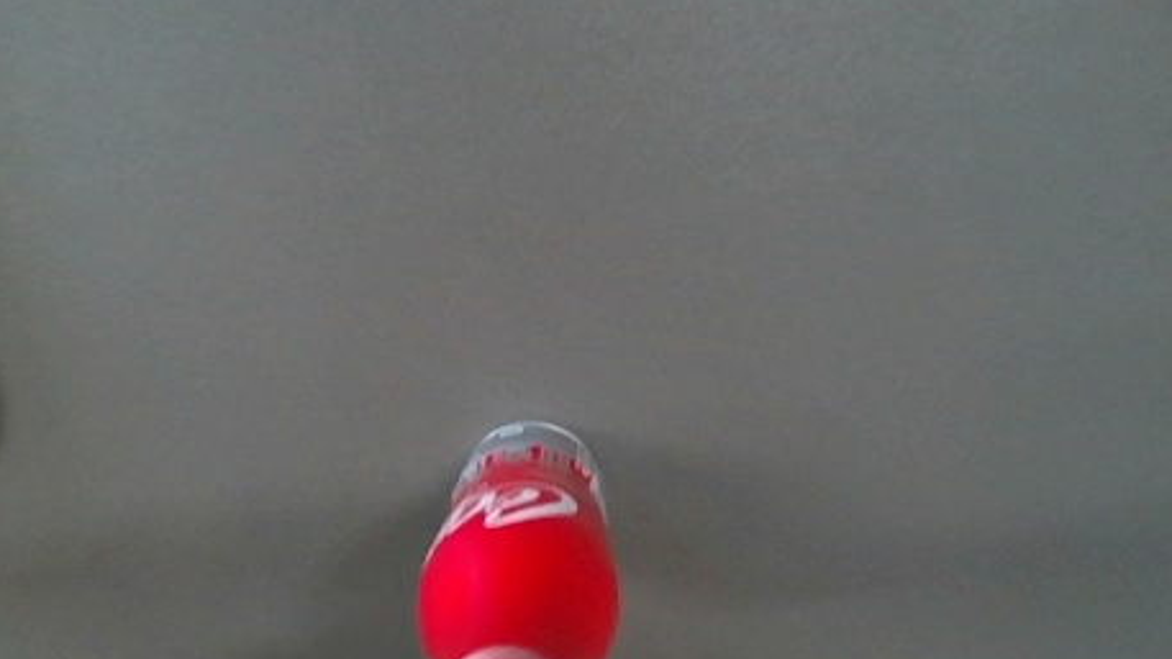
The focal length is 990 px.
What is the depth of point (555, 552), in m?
0.227
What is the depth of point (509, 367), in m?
0.334
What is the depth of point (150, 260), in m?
0.326
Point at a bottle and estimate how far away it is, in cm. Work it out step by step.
Pixel: (519, 588)
Edges: (421, 625), (614, 625)
Size in the image = 614 - 421 = 193 px
Real size ≈ 4.5 cm
Distance = focal length · real size / size in the image = 990 · 4.5 / 193 = 23.1 cm
